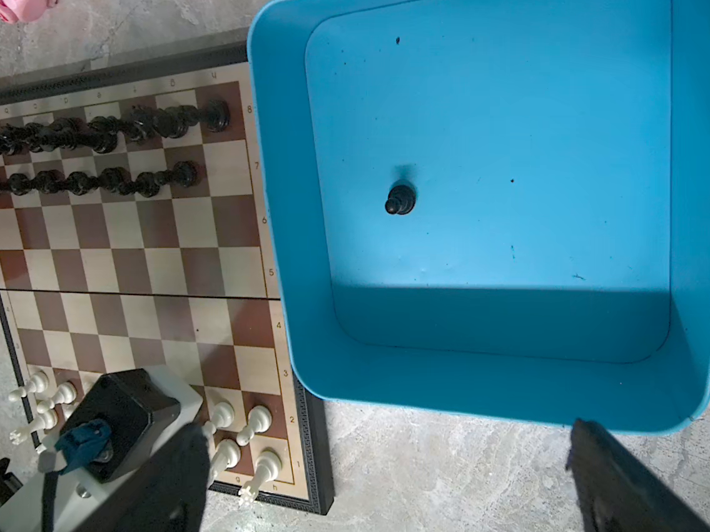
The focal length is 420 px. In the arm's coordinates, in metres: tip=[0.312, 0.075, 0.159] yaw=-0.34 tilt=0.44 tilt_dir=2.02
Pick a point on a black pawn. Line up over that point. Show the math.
Black pawn: at (399, 200)
Going straight down, the gripper lands at: (467, 257)
Error right in the image: about -0.035 m
Error up in the image: about 0.030 m
Image right, in the arm's axes = (cos(yaw), sin(yaw)) = (cos(-0.34), sin(-0.34)) = (0.943, -0.333)
Image up, in the arm's axes = (-sin(yaw), cos(yaw)) = (0.333, 0.943)
Move = error right * image right + error up * image up = -0.035 * (0.943, -0.333) + 0.030 * (0.333, 0.943) = (-0.023, 0.040) m
New position = tip + move = (0.312, 0.075) + (-0.023, 0.040) = (0.289, 0.115) m
Distance to move = sqrt((-0.023)^2 + 0.040^2) = 0.046 m
Lined up before the move (within 0.02 m)? 0.046 >= 0.02, so no
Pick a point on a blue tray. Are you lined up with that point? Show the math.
Blue tray: at (705, 160)
Going straight down, the gripper lands at: (467, 257)
Error right in the image: about 0.091 m
Error up in the image: about 0.054 m
Image right, in the arm's axes = (cos(yaw), sin(yaw)) = (cos(-0.34), sin(-0.34)) = (0.943, -0.333)
Image up, in the arm's axes = (-sin(yaw), cos(yaw)) = (0.333, 0.943)
Move = error right * image right + error up * image up = 0.091 * (0.943, -0.333) + 0.054 * (0.333, 0.943) = (0.104, 0.021) m
New position = tip + move = (0.312, 0.075) + (0.104, 0.021) = (0.416, 0.096) m
Distance to move = sqrt(0.104^2 + 0.021^2) = 0.106 m
Lined up (within 0.02 m)? 0.106 >= 0.02, so no
